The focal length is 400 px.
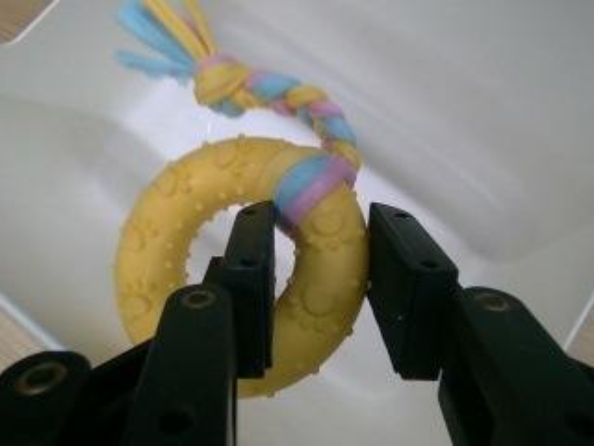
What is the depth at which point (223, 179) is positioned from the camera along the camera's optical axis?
4.20 inches

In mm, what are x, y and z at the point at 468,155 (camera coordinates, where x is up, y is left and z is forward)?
(39, -98, 232)

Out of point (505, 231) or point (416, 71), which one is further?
point (505, 231)

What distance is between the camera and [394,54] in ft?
0.72

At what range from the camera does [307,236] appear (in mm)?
97

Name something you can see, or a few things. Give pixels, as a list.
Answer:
- bumpy yellow ring toy (175, 223)

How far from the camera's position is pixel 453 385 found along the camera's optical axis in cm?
7.2

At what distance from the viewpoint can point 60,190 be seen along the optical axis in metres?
0.23

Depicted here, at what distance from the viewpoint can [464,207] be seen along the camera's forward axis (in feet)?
0.80

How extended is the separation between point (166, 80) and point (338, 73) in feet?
0.36

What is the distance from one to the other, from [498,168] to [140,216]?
199 millimetres

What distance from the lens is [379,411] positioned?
22.5 cm

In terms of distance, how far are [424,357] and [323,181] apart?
0.148 ft

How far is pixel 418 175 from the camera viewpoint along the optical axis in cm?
24.7

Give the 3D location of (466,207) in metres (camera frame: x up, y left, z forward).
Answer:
(0.009, -0.101, 0.243)

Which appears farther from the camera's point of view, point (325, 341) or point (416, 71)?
point (416, 71)

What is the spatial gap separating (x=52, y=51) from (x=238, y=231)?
0.17 metres

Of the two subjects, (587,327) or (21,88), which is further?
(587,327)
